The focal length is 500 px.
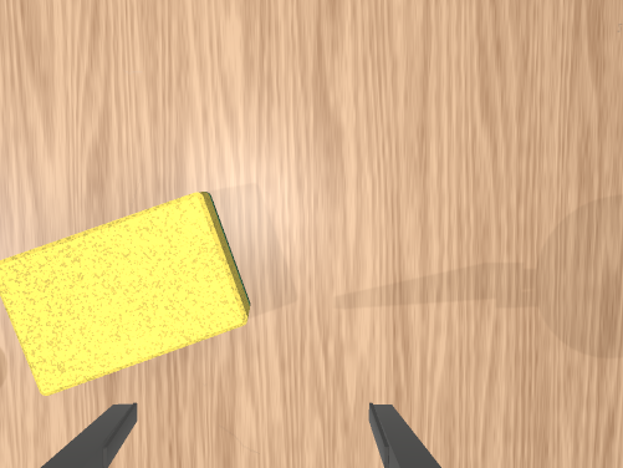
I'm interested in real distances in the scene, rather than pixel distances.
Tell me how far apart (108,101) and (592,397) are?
11.42 inches

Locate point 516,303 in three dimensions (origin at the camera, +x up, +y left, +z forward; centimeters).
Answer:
(-3.6, -10.6, 26.3)

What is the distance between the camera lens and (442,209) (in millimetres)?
256

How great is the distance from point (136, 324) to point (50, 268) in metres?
0.04

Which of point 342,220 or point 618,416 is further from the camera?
point 618,416

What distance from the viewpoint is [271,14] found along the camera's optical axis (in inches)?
9.47

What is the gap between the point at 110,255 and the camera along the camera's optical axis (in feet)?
0.70

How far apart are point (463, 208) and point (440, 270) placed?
3.4 cm

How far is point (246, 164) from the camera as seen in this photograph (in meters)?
0.25

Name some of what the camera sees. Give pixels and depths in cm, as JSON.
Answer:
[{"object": "sponge", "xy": [122, 293], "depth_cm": 21.6}]

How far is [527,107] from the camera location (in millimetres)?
254

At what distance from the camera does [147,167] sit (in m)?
0.24

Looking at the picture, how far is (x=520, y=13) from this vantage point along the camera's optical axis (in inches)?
9.83

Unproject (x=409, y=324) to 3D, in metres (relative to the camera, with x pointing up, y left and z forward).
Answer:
(-0.046, -0.050, 0.260)

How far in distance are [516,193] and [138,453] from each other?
9.16 inches

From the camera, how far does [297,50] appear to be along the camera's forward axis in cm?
24.3
